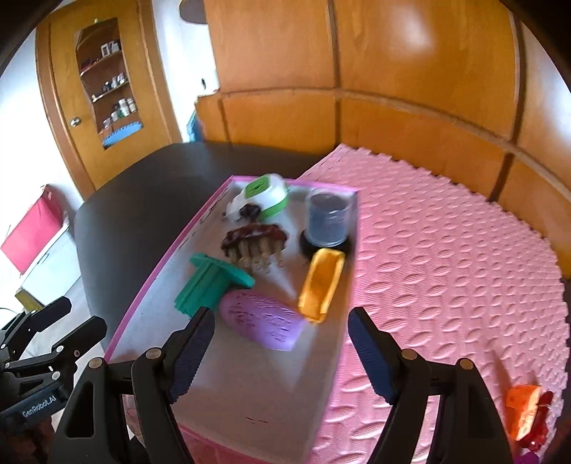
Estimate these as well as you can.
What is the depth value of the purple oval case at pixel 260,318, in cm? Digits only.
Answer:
15.9
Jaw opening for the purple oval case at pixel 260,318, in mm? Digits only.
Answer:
38
